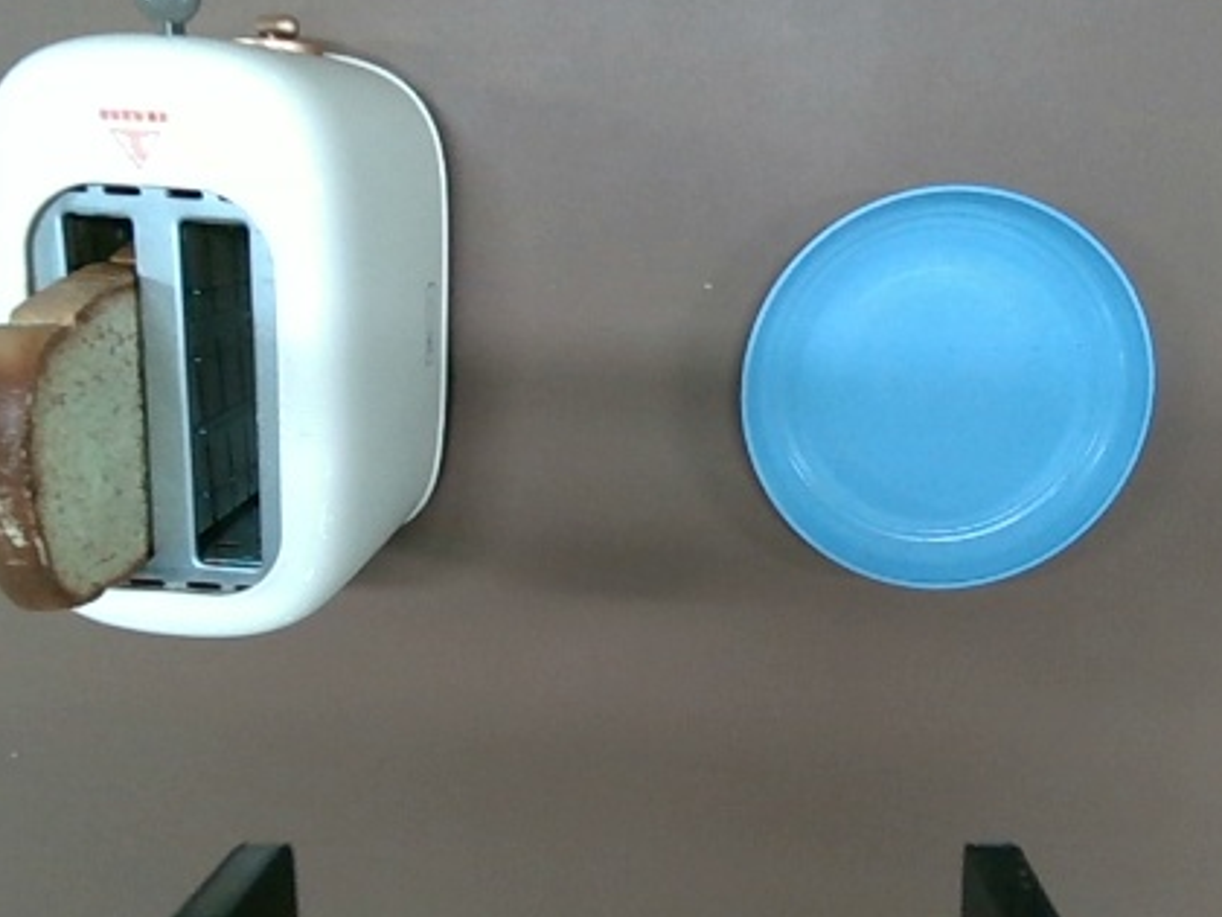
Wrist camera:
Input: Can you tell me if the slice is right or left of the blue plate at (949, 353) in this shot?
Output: Left
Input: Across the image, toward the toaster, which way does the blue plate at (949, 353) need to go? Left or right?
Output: Left
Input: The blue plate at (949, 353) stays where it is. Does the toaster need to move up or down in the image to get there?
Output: Down
